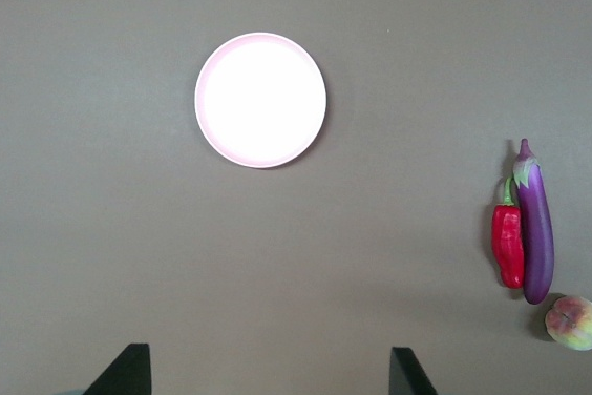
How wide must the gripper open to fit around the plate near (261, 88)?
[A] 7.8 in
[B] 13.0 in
A
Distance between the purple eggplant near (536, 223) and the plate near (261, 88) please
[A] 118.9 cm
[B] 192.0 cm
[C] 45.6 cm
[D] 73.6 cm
C
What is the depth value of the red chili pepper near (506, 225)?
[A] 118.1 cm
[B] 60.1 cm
B
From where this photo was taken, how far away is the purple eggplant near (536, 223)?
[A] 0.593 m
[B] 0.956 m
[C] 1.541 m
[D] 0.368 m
A
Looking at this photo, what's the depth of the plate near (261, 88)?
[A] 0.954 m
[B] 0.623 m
B
